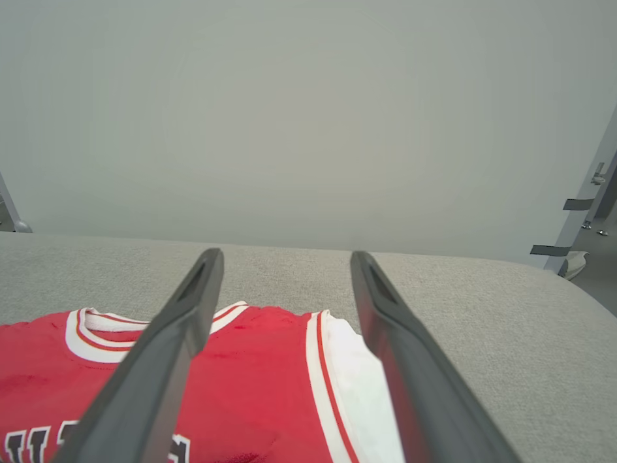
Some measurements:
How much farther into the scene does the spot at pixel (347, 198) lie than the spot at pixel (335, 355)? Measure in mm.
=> 360
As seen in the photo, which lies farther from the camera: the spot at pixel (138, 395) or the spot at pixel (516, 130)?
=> spot at pixel (516, 130)
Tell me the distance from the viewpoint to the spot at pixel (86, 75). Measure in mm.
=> 530
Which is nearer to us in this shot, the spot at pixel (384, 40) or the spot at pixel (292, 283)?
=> spot at pixel (292, 283)
